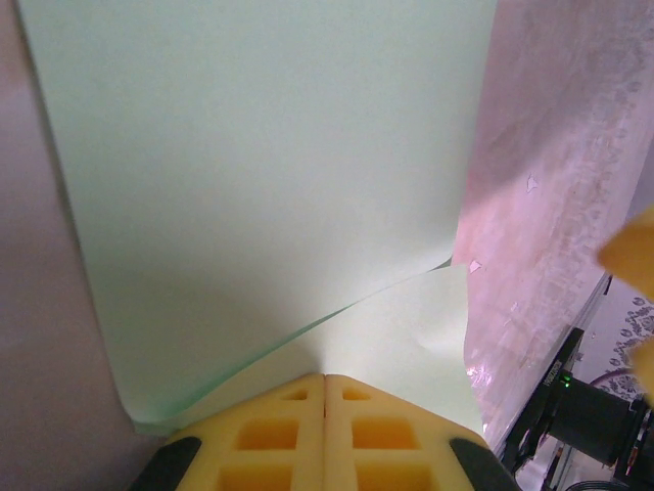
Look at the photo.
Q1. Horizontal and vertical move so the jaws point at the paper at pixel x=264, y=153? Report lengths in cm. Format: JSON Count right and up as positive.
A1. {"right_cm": -1.0, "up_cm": 5.7}

